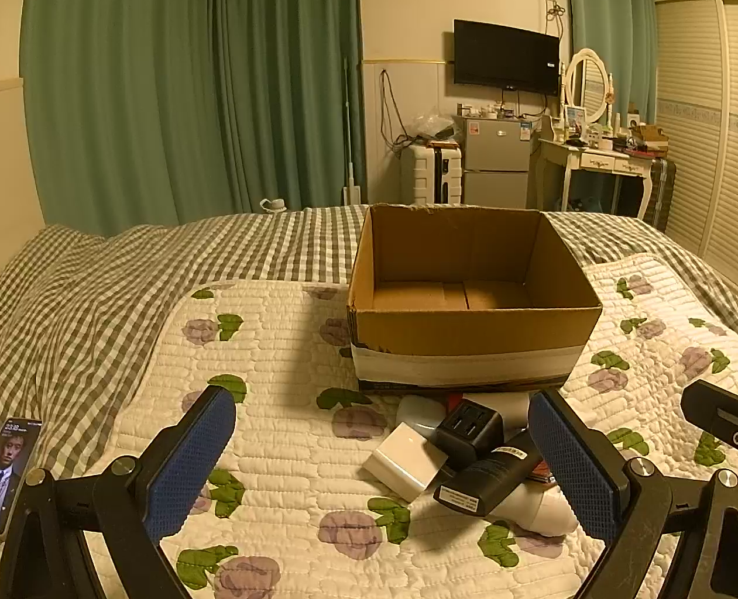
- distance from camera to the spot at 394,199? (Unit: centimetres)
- 231.5 centimetres
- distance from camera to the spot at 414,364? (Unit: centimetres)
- 30.1 centimetres
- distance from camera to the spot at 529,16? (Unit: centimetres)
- 162.4 centimetres
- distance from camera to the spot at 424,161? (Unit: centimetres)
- 176.6 centimetres
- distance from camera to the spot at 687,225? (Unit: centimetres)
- 172.2 centimetres
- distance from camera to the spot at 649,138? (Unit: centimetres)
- 166.3 centimetres
